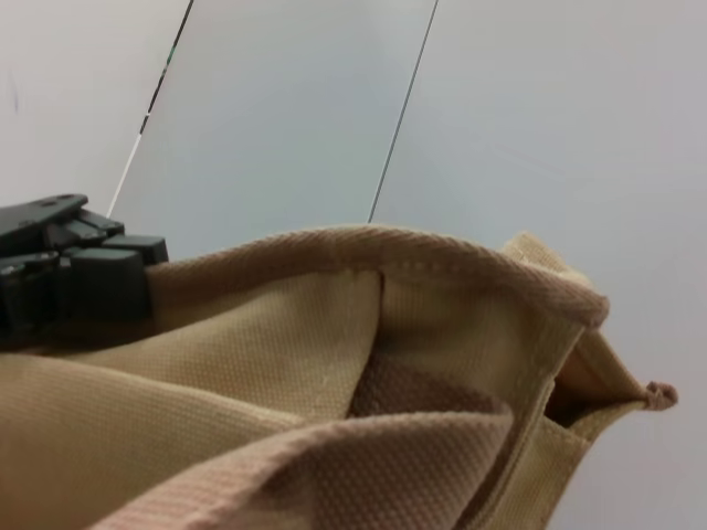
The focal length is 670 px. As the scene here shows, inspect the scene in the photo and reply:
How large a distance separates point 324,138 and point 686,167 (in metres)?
0.383

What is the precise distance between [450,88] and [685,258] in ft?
0.976

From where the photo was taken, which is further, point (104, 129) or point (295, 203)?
point (104, 129)

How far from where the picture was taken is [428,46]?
739 millimetres

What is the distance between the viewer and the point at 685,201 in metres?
0.551

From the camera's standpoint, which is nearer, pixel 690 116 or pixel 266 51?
pixel 690 116

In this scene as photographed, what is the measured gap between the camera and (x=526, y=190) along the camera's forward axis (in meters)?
0.626

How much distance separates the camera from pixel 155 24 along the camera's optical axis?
93.8 cm

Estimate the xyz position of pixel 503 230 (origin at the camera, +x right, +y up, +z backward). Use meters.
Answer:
(0.133, 0.034, -0.625)

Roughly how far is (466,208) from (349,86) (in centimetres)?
22.9

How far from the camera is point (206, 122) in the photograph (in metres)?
0.885

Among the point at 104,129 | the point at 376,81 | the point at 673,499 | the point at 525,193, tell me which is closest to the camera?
the point at 673,499

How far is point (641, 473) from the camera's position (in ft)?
1.650

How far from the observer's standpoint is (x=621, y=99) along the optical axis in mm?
607

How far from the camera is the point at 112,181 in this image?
92.1cm

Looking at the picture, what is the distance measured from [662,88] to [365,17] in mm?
361

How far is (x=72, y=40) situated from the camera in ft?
2.776

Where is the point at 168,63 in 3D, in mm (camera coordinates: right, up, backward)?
(-275, 291, -965)

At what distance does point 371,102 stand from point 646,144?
30.1 cm

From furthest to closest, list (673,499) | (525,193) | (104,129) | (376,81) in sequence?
1. (104,129)
2. (376,81)
3. (525,193)
4. (673,499)

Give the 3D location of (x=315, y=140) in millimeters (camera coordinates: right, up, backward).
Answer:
(-53, 146, -778)

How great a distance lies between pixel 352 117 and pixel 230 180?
178 millimetres

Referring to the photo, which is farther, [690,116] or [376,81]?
[376,81]
